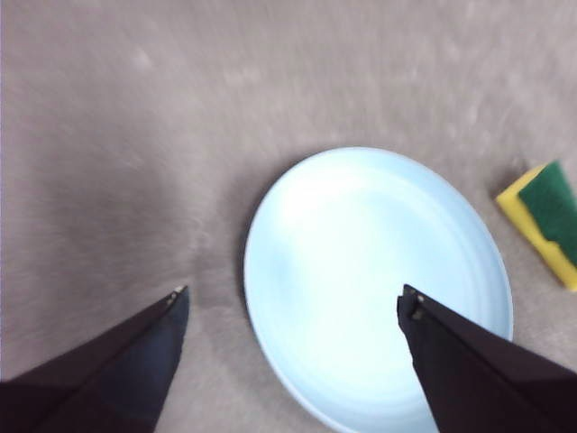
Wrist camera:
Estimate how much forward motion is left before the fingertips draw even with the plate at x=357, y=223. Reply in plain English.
Moving straight along its axis, the tool tip reaches the level of the plate after 18.1 centimeters.
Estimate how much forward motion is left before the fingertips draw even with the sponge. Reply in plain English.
Moving straight along its axis, the tool tip reaches the level of the sponge after 21.9 centimeters.
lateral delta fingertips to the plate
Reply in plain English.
The TCP must translate sideways to align with the plate, by 4.8 centimeters to the right.
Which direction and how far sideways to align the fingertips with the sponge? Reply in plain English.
Centering the tool tip on the sponge calls for a sideways translation of 20.9 centimeters to the right.
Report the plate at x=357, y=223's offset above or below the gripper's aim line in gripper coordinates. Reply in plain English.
The gripper's vertical error to the plate at x=357, y=223, expressed in its own frame, is 4.4 centimeters down.
